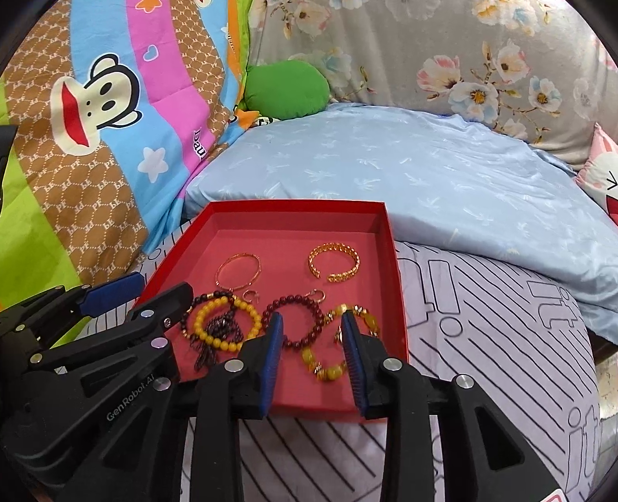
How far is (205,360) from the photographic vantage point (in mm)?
188

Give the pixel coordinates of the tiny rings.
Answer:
[319,296]

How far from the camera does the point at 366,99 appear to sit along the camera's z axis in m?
0.862

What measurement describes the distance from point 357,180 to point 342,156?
114 mm

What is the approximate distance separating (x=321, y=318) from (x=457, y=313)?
141 mm

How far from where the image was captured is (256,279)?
0.888 feet

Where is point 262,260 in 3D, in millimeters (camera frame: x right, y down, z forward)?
(-57, 12, 293)

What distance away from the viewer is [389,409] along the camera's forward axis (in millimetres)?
62

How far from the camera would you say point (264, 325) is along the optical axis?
0.219 metres

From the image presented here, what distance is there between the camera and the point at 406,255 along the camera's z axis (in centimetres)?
28.1

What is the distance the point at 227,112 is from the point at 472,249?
61.9cm

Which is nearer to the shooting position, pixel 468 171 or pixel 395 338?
pixel 395 338

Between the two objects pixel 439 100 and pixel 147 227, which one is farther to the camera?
pixel 439 100

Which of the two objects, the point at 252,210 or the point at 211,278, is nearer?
the point at 211,278

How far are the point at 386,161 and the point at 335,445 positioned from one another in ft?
1.472

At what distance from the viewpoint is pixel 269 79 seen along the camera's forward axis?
2.399ft

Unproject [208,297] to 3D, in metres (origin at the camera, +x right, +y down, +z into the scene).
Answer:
(-0.110, 0.050, 0.247)

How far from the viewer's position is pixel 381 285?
0.248 metres
